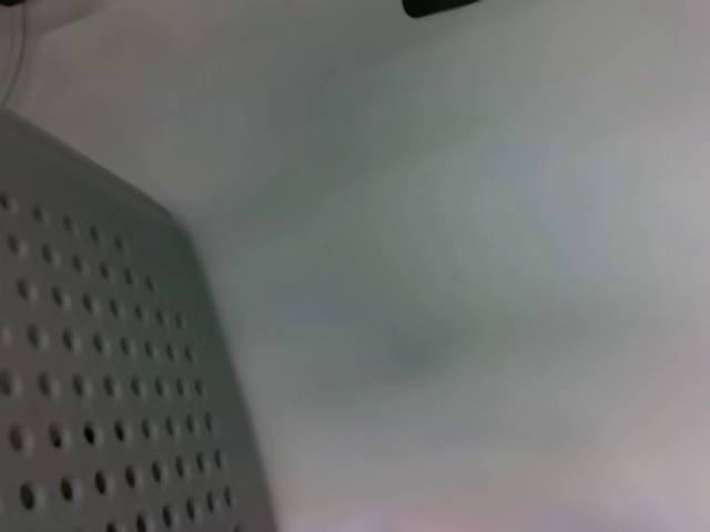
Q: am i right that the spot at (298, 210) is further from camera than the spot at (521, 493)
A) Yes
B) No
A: A
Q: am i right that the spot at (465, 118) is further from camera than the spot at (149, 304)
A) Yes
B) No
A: A
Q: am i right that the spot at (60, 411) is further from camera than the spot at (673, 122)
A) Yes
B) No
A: B
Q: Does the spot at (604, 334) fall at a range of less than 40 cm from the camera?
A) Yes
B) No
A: A
